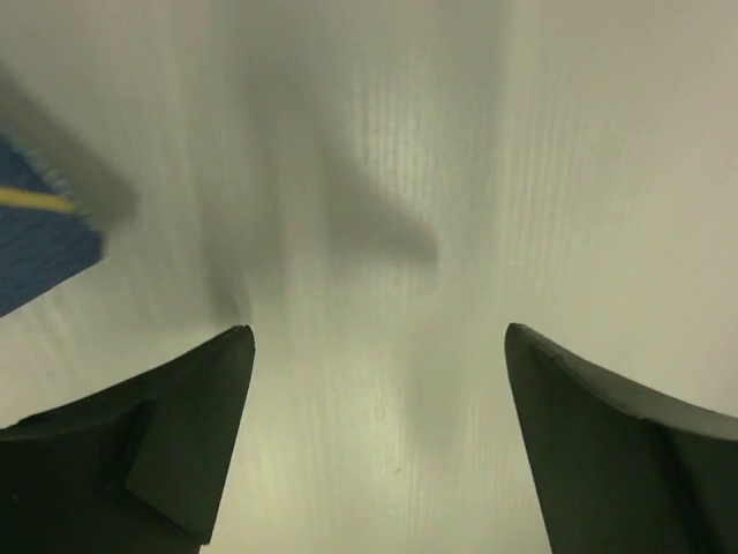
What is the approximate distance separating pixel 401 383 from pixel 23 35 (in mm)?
158

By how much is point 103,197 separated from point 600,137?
0.162 metres

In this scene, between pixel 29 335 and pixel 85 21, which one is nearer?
pixel 85 21

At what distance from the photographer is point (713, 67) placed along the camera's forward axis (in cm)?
16.1

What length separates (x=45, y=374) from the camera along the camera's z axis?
0.140m

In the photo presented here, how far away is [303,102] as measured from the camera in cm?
12.6

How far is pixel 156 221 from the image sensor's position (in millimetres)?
129

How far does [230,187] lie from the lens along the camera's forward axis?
131 millimetres

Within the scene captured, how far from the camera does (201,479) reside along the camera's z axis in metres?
0.106

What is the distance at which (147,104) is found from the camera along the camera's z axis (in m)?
0.115

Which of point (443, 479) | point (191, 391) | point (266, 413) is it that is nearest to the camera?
point (191, 391)

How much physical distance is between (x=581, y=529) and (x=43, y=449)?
97mm

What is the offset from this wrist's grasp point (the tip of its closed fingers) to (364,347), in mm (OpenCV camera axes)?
(-5, 7, 22)

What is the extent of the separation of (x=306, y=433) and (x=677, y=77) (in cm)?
19.1

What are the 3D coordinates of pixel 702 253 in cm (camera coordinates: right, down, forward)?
(14.9, -1.1, 20.2)

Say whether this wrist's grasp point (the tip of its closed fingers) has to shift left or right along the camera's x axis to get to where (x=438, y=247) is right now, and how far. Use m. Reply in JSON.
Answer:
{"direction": "right", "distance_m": 0.022}

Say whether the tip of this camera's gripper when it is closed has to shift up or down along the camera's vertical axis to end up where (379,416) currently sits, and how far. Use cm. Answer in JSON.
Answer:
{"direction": "down", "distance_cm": 3.9}

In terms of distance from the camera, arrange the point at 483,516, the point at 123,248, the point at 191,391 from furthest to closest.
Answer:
the point at 483,516 → the point at 123,248 → the point at 191,391

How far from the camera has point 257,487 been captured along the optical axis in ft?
0.610

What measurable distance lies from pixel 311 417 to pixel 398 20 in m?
0.141

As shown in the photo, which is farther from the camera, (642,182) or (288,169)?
(642,182)

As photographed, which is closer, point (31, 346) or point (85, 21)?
point (85, 21)

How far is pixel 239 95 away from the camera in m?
0.121

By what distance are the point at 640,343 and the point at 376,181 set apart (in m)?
0.162

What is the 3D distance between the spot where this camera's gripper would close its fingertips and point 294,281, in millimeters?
33

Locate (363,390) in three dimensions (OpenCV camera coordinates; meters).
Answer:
(-0.004, 0.045, 0.180)

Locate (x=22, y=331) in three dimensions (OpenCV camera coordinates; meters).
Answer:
(-0.105, 0.016, 0.132)
